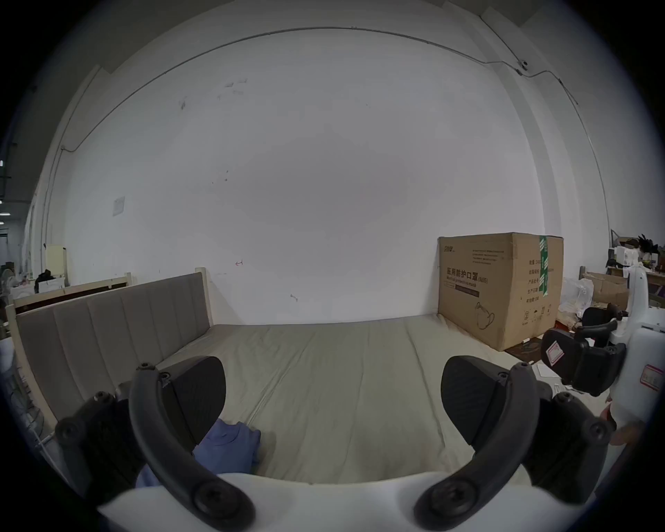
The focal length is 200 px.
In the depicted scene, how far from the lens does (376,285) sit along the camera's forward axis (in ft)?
3.780

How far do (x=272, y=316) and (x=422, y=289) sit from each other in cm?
94.8

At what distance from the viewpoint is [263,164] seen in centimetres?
106.9

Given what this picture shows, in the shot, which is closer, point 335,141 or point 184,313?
point 184,313

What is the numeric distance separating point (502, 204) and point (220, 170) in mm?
2047

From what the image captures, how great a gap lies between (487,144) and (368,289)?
1518mm

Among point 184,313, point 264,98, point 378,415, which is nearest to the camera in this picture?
point 378,415

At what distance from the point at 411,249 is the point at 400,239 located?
0.095 m

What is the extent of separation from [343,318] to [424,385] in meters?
0.693

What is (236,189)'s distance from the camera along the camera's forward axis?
3.535 feet

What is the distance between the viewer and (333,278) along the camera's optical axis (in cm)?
114.1

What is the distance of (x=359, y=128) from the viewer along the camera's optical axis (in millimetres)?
1052

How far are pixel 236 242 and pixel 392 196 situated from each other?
0.982 metres

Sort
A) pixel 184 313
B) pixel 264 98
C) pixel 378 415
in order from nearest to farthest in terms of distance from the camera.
pixel 378 415
pixel 184 313
pixel 264 98

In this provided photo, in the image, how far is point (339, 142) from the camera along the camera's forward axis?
1063 millimetres

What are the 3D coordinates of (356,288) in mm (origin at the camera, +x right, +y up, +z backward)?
(137, -128, -1150)

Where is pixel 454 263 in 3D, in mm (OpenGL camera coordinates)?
(697, 18, -999)

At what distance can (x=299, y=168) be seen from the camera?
1077 millimetres

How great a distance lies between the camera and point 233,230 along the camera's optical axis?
43.29 inches

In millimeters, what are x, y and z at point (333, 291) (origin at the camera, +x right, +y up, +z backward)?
(3, -142, -1147)

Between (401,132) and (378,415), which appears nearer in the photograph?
(378,415)

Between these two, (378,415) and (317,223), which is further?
(317,223)

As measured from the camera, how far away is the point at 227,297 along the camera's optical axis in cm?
113.2
